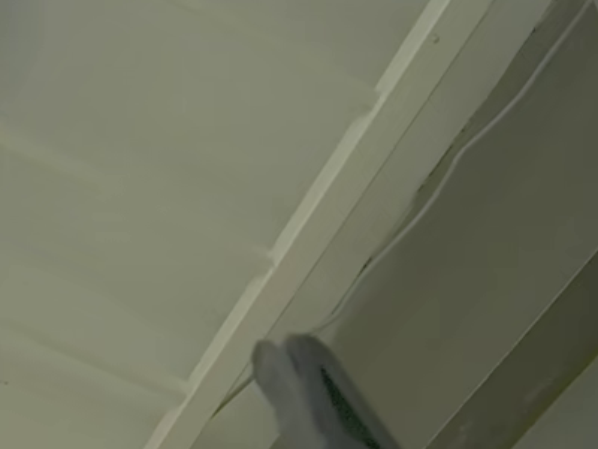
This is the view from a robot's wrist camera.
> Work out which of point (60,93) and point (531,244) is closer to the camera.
point (531,244)
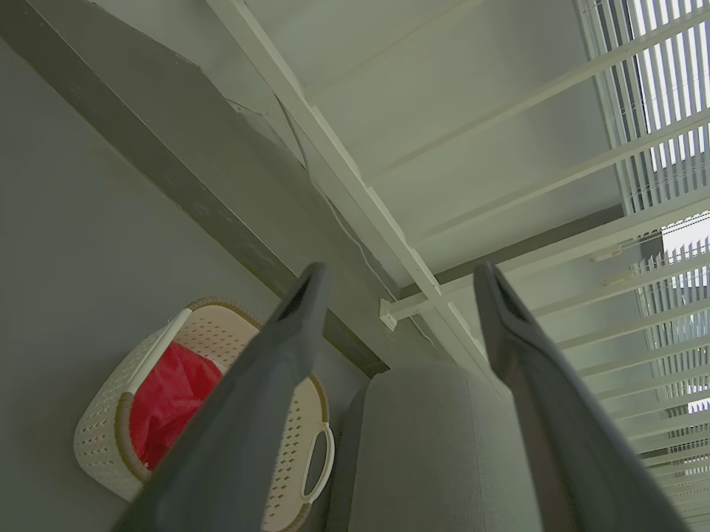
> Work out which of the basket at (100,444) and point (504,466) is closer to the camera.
basket at (100,444)
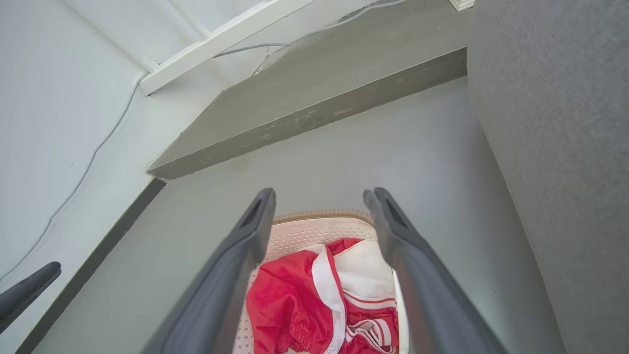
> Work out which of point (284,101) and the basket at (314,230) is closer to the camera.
basket at (314,230)
